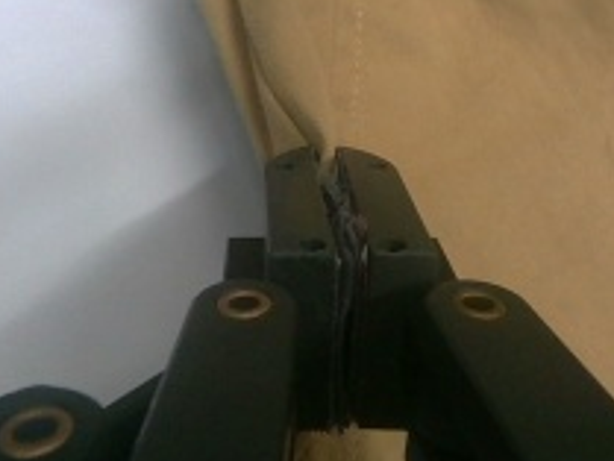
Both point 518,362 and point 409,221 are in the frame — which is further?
point 409,221

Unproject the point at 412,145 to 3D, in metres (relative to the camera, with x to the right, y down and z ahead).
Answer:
(0.021, -0.017, 0.129)

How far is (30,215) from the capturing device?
116 mm

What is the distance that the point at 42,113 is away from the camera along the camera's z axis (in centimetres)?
12.3

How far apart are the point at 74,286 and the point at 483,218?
0.077 meters

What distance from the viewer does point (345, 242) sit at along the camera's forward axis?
0.287 ft

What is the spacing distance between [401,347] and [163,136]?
6.9cm

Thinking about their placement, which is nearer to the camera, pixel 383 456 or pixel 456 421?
pixel 456 421

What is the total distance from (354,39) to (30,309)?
85 millimetres

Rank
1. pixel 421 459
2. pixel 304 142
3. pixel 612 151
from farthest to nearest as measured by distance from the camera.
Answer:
1. pixel 612 151
2. pixel 304 142
3. pixel 421 459

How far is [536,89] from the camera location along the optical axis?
14.1 centimetres

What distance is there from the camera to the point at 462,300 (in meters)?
0.075

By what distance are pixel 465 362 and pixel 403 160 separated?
2.67 inches

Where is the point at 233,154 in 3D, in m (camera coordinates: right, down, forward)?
(-0.014, -0.014, 0.118)

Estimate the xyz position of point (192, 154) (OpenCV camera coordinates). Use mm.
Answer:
(-23, -15, 125)

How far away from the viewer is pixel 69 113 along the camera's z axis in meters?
0.124

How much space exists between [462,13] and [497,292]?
95 mm

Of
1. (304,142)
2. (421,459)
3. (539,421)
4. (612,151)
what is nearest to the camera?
(539,421)

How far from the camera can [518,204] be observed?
127mm

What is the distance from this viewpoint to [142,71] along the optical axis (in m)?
0.130

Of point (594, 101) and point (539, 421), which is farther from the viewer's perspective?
point (594, 101)

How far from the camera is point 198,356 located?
2.50 inches

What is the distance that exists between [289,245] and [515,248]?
0.059 m
